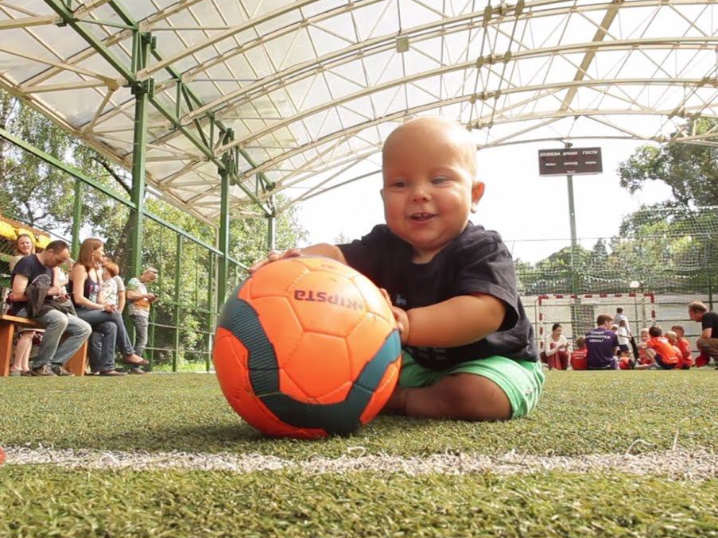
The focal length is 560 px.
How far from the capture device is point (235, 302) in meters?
1.73

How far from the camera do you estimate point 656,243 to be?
17670 mm

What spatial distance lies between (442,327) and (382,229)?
681mm

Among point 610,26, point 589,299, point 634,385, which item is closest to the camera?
point 634,385

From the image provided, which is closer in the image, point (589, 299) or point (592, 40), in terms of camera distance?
point (592, 40)

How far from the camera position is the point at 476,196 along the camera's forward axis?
7.53 ft

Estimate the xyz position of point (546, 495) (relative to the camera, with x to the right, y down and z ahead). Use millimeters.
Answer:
(342, 414, 1051)

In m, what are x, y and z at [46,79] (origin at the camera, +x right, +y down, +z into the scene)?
(-6.08, -3.70, 10.65)

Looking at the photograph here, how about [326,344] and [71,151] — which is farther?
[71,151]

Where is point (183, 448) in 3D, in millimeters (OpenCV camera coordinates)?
(-486, 496, 1536)

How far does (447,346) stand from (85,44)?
35.7 ft

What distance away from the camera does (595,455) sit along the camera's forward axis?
59.3 inches

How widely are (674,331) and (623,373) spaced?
7.71 m

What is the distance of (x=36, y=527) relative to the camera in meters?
0.84

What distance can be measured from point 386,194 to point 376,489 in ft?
4.15

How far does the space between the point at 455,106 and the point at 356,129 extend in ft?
11.4

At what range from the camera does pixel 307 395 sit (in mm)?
1562

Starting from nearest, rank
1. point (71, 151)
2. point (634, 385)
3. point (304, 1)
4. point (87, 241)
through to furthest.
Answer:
point (634, 385) < point (87, 241) < point (304, 1) < point (71, 151)

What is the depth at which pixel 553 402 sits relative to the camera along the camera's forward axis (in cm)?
307

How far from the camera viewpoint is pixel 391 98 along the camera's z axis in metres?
16.0

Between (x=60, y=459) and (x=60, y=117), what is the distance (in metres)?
12.6

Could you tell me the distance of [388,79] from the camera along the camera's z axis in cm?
1511

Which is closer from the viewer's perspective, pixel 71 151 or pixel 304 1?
pixel 304 1
